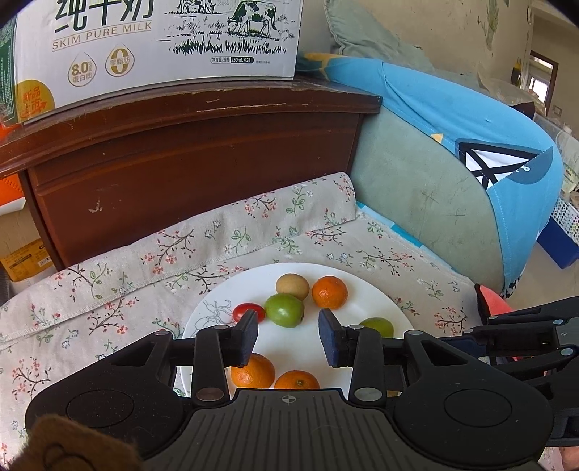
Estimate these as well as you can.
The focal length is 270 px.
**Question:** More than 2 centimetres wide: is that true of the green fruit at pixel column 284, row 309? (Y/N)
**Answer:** Y

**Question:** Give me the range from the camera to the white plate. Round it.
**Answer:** 21 centimetres

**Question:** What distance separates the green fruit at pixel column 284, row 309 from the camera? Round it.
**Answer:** 22 centimetres

